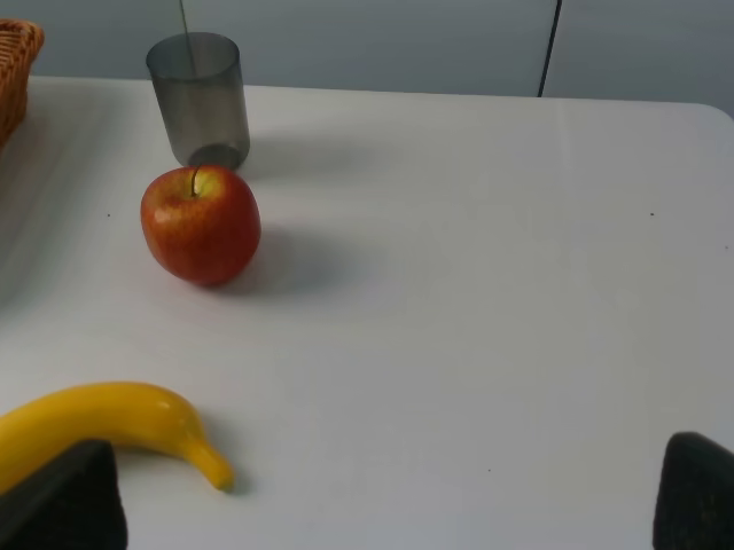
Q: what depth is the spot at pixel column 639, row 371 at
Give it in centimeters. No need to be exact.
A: The camera is 45 cm from the spot at pixel column 639, row 371.
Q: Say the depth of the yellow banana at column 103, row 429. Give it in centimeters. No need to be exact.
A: Depth: 39 cm.
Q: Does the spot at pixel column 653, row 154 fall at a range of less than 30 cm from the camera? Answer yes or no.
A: No.
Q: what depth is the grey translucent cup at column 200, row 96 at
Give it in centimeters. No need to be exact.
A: Around 52 cm.
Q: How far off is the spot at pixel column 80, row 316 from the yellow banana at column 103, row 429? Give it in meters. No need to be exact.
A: About 0.11 m, straight-line.
